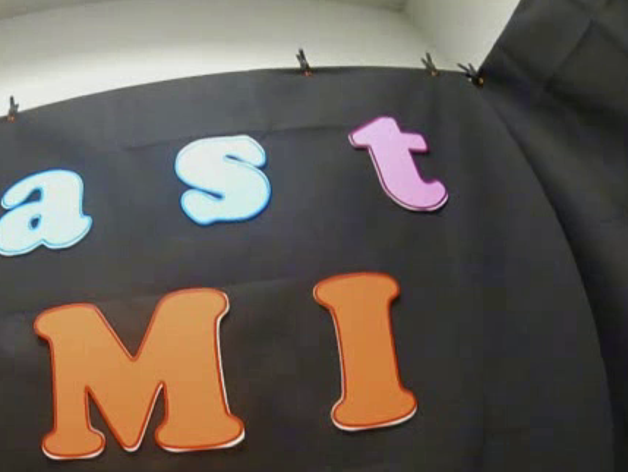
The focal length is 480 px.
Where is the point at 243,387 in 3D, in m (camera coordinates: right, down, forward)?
(-0.118, 0.302, 0.792)

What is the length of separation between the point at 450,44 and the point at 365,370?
175.2 centimetres

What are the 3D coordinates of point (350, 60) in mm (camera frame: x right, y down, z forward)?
(183, -765, 1722)

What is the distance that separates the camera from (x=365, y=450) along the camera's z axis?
2.487 feet

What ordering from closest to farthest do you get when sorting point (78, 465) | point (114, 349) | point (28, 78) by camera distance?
1. point (78, 465)
2. point (114, 349)
3. point (28, 78)

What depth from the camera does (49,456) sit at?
674 mm

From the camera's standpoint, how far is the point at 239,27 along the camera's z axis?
178.5cm

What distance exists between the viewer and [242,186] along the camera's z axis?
3.549ft

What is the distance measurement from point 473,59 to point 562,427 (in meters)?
1.613

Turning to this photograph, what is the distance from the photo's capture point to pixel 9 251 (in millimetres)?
927

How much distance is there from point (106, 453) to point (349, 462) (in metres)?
0.435

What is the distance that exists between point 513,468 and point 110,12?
226.6 cm

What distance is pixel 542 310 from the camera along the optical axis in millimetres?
987

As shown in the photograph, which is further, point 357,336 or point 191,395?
point 357,336

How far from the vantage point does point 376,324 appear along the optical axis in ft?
2.968

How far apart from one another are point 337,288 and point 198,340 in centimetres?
29.5

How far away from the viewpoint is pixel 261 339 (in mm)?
850

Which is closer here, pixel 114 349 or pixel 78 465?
pixel 78 465

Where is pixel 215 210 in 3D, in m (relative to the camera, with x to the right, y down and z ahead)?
(-0.207, -0.066, 1.031)

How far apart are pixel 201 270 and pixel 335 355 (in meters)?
0.324

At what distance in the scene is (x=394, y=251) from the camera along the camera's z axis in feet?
3.347

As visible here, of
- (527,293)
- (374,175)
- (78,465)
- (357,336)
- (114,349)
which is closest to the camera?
(78,465)
